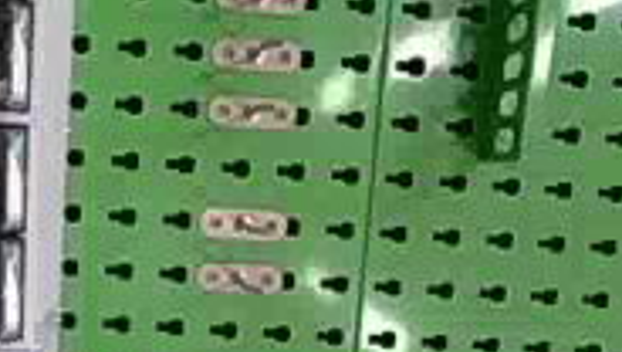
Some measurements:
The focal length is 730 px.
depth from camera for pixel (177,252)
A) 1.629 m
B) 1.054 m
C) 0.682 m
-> C
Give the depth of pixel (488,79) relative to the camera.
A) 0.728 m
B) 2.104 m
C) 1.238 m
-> A
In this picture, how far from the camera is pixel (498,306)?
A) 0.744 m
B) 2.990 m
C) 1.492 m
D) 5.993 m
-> A
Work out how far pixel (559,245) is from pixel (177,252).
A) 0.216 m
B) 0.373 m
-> B
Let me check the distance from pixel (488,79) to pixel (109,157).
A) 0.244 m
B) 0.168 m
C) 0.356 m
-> C
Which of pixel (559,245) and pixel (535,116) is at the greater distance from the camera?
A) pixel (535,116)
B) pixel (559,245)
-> B
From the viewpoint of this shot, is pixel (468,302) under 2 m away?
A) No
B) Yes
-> B
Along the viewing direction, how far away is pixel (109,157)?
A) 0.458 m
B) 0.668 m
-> B
